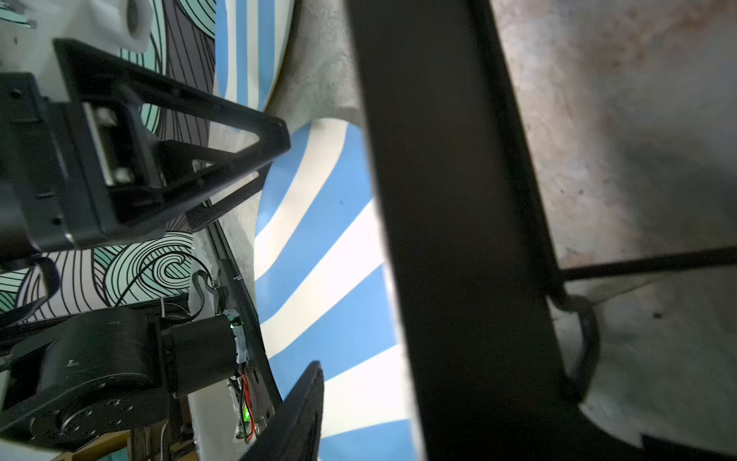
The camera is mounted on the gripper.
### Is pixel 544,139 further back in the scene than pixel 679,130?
yes

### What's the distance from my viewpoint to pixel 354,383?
about 0.153 m

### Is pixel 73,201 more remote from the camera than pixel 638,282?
yes

